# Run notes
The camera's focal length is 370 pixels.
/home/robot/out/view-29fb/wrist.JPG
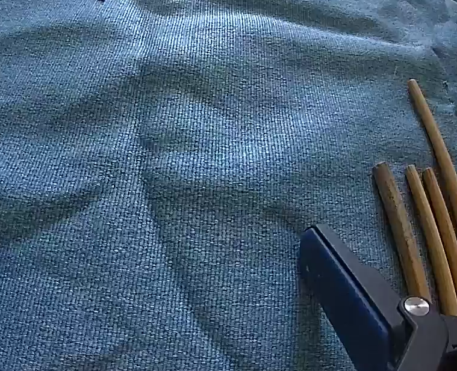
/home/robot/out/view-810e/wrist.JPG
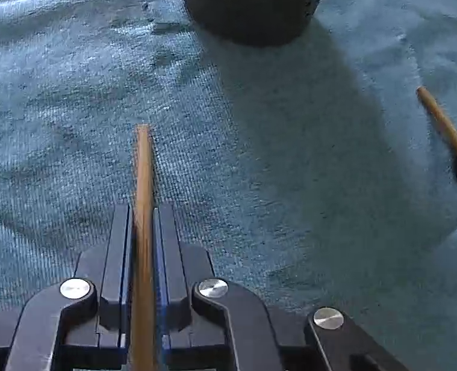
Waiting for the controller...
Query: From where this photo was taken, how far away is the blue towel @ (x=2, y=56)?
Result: Around 14.3 cm
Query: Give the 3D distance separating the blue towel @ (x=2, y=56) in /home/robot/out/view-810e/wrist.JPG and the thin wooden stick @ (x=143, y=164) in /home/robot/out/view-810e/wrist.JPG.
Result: Around 9.1 cm
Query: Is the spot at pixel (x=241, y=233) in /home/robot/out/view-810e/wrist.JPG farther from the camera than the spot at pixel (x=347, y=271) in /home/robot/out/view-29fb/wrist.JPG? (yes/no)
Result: Yes
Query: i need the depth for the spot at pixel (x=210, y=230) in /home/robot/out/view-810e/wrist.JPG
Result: Around 13.7 cm
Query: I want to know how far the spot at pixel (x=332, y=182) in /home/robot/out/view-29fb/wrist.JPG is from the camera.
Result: Around 14.0 cm
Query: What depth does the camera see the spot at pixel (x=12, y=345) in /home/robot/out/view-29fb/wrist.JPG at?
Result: Around 9.1 cm
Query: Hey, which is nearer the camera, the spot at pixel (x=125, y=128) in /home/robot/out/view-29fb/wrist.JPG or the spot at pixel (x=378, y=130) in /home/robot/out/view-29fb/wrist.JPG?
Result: The spot at pixel (x=125, y=128) in /home/robot/out/view-29fb/wrist.JPG
